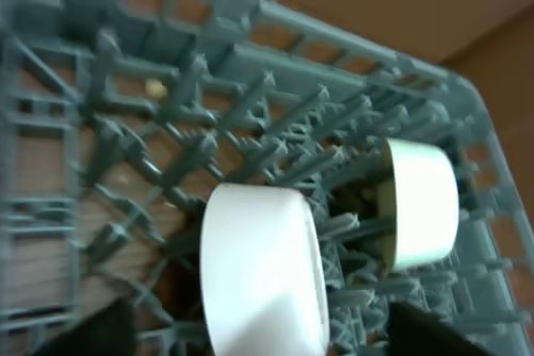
**Is the target, the grey dish rack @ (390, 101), left or right of where the fingers are?**
Right

**Are my finger tips less than 3.8 centimetres off from the small white cup @ (262, 288)?**
No

**how far till the fingertips are even with the grey dish rack
[centimeters]**
34.2 centimetres

